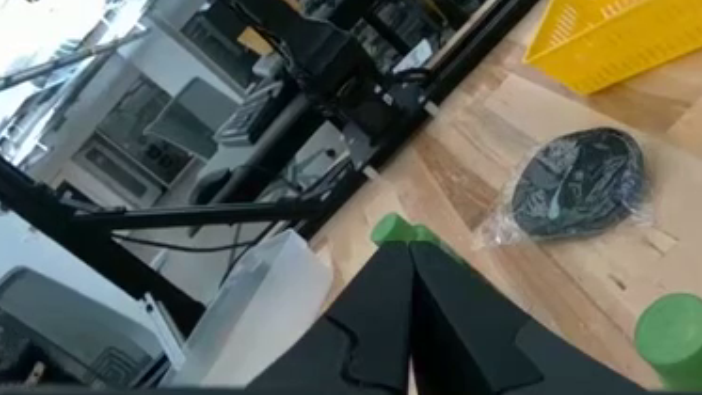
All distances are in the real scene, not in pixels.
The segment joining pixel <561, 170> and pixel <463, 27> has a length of 460 millimetres.
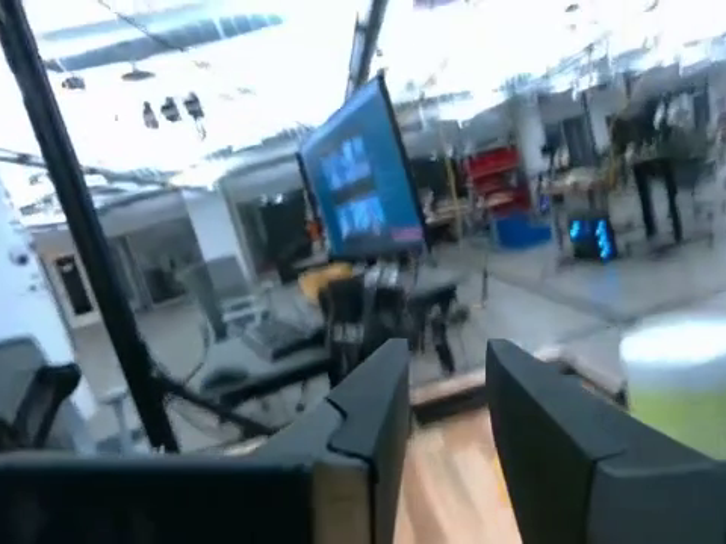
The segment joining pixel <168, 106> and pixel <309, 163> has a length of 3055 millimetres.
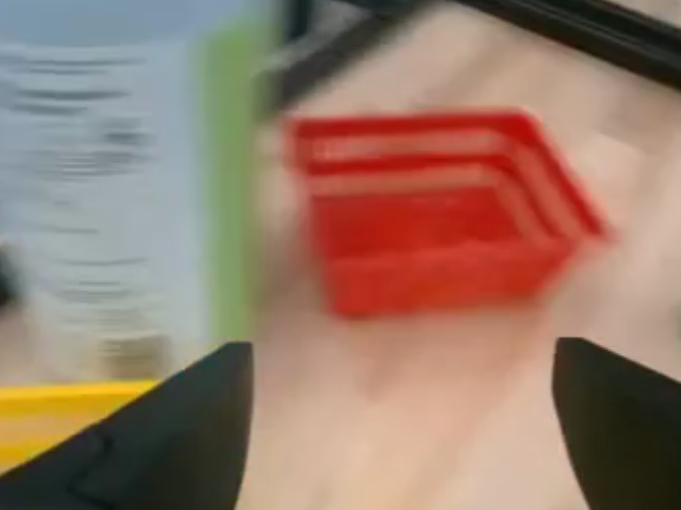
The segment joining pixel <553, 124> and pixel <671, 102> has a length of 119 millimetres.
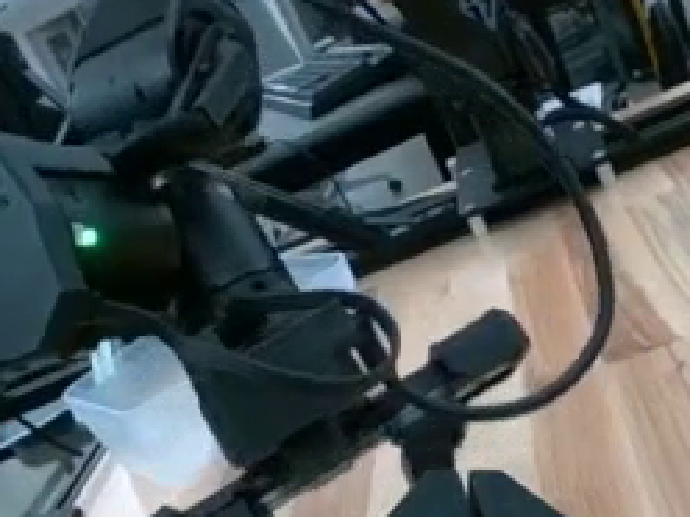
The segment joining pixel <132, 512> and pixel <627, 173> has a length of 441 millimetres.
